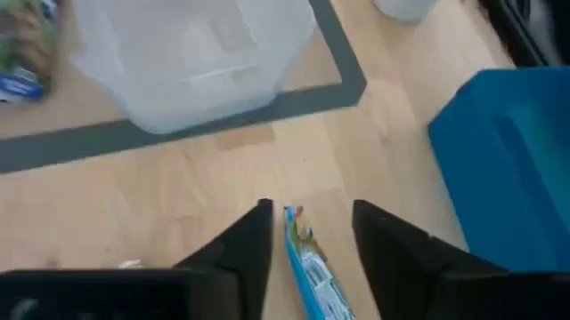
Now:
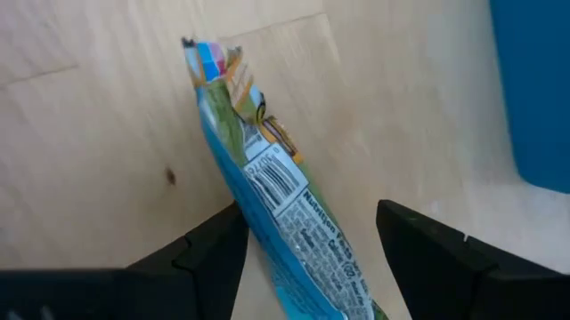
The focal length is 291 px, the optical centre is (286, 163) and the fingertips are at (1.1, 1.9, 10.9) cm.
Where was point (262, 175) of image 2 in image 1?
[311, 269]
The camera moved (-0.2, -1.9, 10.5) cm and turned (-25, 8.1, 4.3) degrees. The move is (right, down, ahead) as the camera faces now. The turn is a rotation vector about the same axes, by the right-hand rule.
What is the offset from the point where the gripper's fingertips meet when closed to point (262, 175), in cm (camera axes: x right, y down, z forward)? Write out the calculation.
Same point in image 1: (311, 269)
Lens distortion: small
With the camera's turn undone = (311, 269) rotated by (25, -8.1, -4.3) degrees = (272, 137)
Shift in y = 137 − 175 = -38 px
Pixels from centre = 137 − 163 = -26 px
Depth = (focal length × move down − pixels from centre × move ahead) ÷ shift = (291 × (-1.9) − (-26) × 10.5) ÷ (-38) = (-552.9 − (-273)) ÷ (-38) = -279.9 ÷ (-38) = 7.4 cm
Right of the camera = (x − centre x) × depth ÷ focal length = (262 − 286) × 7.4 ÷ 291 = -0.6 cm
Down from the camera = (y − centre y) × depth ÷ focal length = (175 − 163) × 7.4 ÷ 291 = 0.3 cm
From the fingertips = (right, down, depth) − fingertips = (-0.6, 0.3, 7.4) − (1.1, 1.9, 10.9) = (-1.7, -1.6, -3.5) cm
Between the fingers? no
